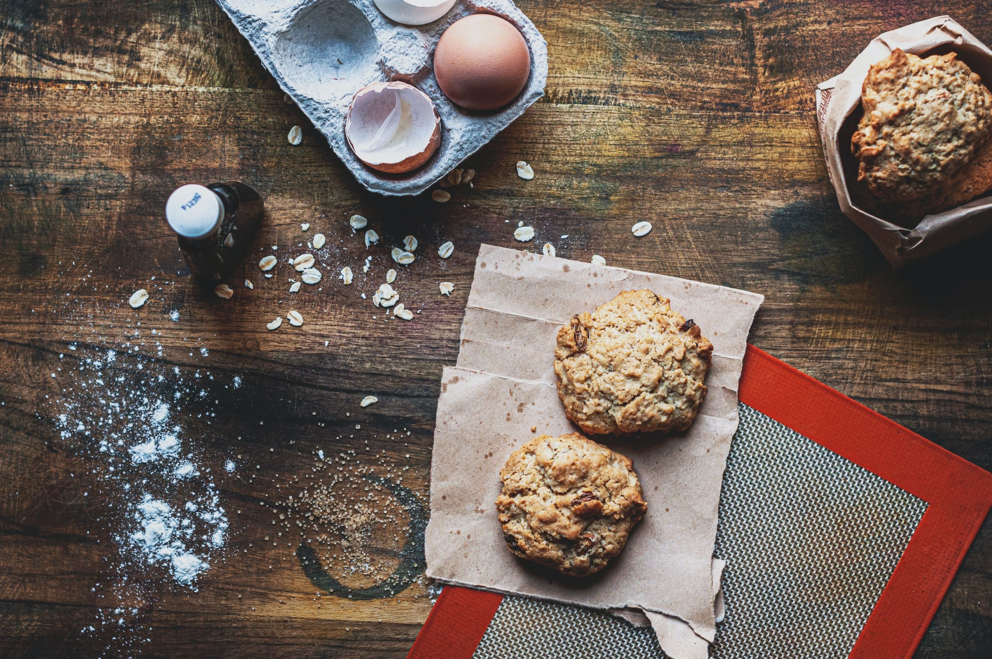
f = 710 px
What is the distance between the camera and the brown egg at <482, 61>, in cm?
Roughly 30.9cm from the viewpoint.
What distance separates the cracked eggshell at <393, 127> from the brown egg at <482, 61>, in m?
It's about 0.052m.
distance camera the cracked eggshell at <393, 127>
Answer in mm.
It's 331mm away.
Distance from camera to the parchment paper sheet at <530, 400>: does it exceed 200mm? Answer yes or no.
Yes
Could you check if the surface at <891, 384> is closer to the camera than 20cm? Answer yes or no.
No
